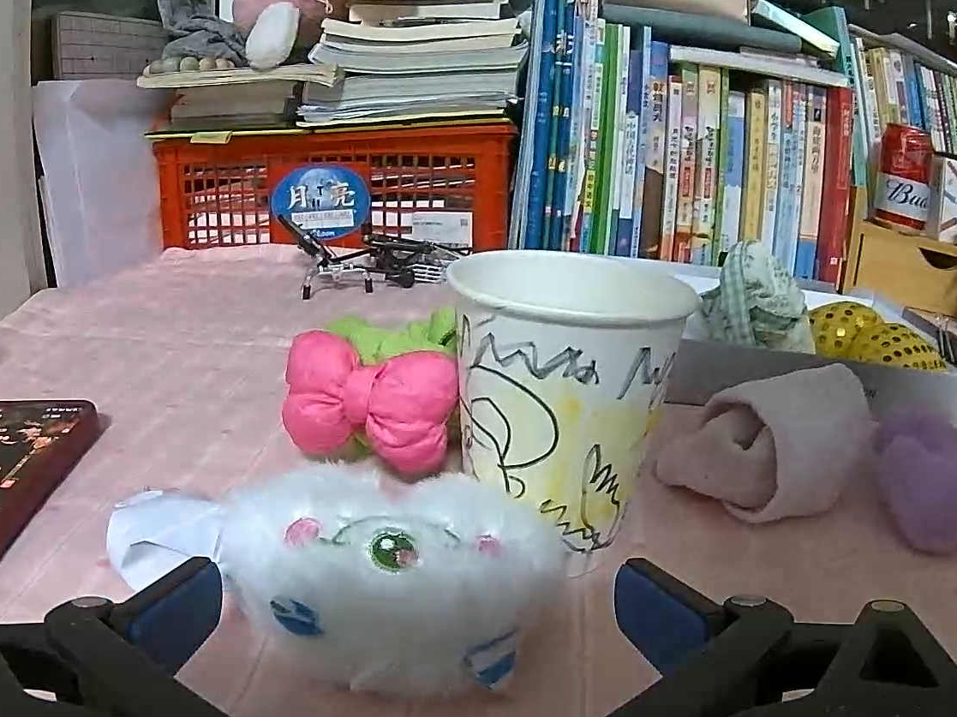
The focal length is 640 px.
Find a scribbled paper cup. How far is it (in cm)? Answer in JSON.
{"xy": [565, 392], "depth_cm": 16.4}
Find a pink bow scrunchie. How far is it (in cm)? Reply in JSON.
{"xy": [372, 405], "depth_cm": 21.5}
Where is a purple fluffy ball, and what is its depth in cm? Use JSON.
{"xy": [937, 482], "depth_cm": 18.5}
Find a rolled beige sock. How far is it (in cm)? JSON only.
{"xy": [770, 439], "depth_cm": 19.4}
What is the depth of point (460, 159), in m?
0.575
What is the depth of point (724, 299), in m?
0.354
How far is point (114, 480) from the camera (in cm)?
24.4
